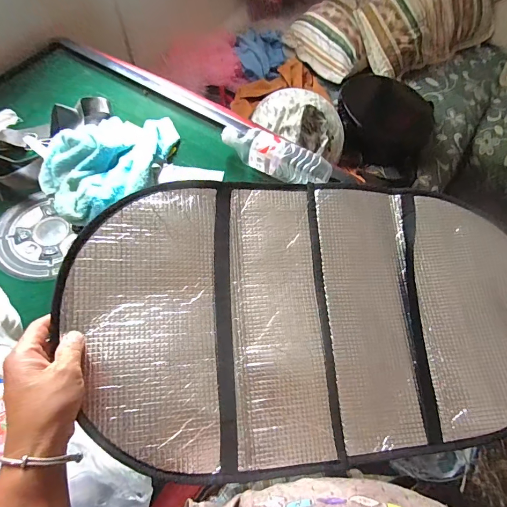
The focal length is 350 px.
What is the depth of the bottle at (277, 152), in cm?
67.5
